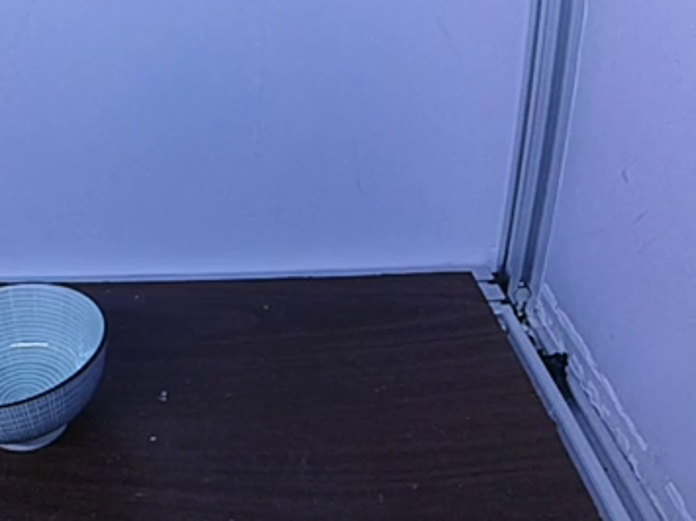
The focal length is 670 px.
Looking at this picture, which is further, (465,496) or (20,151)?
(20,151)

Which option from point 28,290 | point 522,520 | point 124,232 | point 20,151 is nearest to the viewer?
point 522,520

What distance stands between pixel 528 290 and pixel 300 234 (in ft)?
0.616

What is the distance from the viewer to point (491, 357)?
413 millimetres

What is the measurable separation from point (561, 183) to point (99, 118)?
0.343 meters

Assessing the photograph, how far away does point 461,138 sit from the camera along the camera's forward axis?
48.8 cm

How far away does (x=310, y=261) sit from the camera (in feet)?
1.708

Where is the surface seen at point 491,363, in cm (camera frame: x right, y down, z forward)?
(9.0, 6.5, 40.8)

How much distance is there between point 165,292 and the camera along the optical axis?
1.531 ft

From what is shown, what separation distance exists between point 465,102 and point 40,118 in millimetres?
311

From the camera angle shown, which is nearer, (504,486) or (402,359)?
(504,486)

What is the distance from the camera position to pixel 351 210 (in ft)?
1.655

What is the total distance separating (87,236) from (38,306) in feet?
0.478

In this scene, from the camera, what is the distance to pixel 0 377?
1.104 ft

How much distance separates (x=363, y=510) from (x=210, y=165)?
0.276 metres

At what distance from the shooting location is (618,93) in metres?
0.390

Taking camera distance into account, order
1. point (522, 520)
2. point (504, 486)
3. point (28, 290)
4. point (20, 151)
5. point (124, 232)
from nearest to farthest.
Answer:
point (522, 520) < point (504, 486) < point (28, 290) < point (20, 151) < point (124, 232)

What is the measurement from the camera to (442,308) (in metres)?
0.462

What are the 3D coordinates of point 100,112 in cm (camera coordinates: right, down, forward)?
(-17.6, -10.4, 44.3)

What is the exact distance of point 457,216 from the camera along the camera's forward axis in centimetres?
51.8

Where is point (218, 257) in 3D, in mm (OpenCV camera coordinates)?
(-100, -2, 509)

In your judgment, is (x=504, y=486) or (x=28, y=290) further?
(x=28, y=290)
